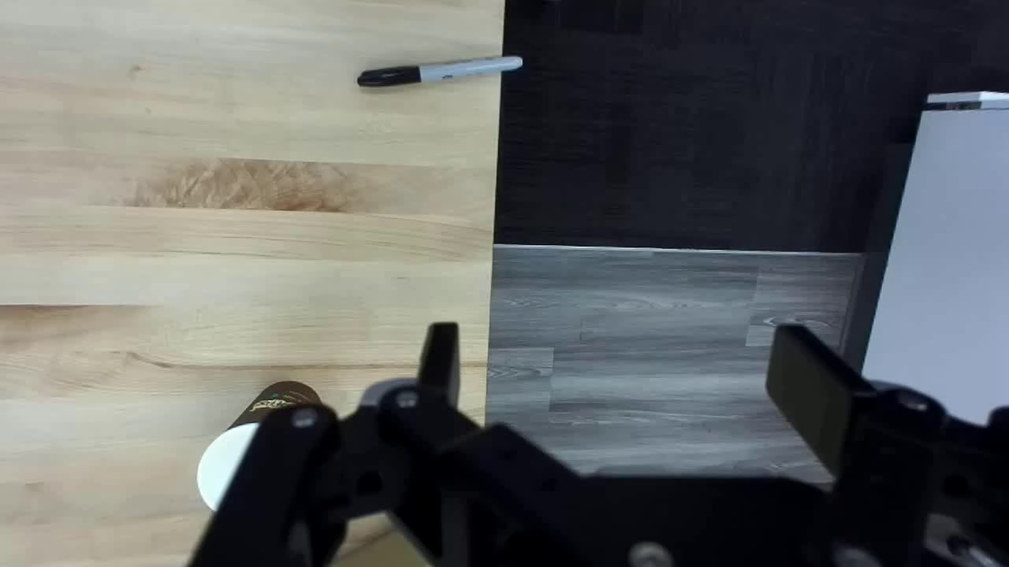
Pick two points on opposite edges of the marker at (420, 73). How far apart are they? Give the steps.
Actual size ≈ 13.7 cm
Endpoints: (357, 80), (521, 63)
Size in the image = √((521 − 357)² + (80 − 63)²) = 165 px
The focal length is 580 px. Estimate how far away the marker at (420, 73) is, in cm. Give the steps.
Distance = focal length × actual size / size in the image = 580 × 13.7 / 165 = 48.2 cm
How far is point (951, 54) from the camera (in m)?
1.511
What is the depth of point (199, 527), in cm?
57.5
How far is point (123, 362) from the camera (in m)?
0.519
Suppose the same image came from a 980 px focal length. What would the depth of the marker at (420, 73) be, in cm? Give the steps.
Distance = focal length × actual size / size in the image = 980 × 13.7 / 165 = 81.4 cm
